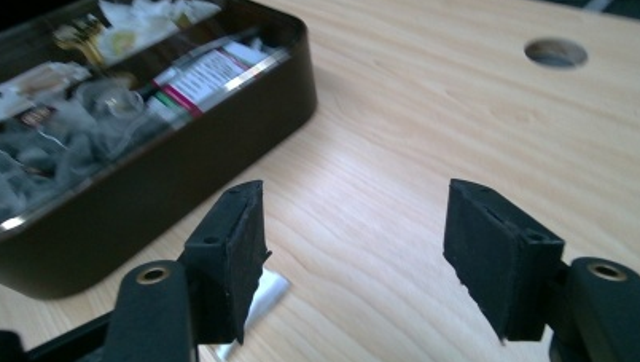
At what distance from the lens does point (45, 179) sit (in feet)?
0.687

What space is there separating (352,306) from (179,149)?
0.438 ft

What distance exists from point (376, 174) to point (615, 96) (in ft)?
0.643

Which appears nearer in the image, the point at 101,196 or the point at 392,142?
the point at 101,196

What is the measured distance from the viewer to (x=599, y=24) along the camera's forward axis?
31.8cm

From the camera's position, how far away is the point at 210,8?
0.330 metres

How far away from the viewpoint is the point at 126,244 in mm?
211

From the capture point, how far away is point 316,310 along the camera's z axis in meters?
0.187

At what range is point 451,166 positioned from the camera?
0.236 metres

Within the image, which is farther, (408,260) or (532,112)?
(532,112)

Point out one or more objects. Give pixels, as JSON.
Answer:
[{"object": "sachet", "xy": [257, 302]}]

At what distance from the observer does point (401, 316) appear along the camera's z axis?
0.591 feet

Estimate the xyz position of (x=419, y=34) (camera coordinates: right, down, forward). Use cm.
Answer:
(10.0, -14.7, 34.4)

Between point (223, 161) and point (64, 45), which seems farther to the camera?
point (64, 45)

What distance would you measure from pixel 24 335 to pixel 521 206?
0.300 m

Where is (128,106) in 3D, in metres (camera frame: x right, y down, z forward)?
(-0.127, -0.049, 0.230)

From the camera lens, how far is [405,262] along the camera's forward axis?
198mm

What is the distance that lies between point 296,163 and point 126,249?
12.3cm
